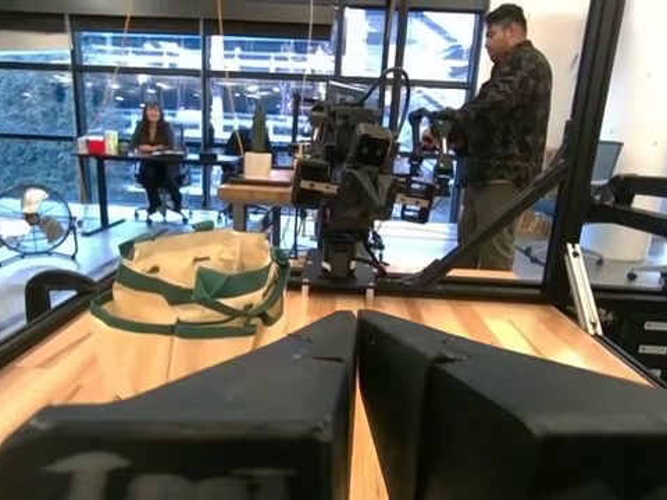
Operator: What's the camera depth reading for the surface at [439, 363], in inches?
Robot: 2.5 in
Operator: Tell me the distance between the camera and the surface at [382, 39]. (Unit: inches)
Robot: 169.0 in
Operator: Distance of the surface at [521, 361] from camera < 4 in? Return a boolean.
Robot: true
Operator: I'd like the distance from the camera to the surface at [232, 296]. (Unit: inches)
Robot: 14.5 in
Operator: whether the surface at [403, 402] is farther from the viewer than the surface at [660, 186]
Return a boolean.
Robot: false
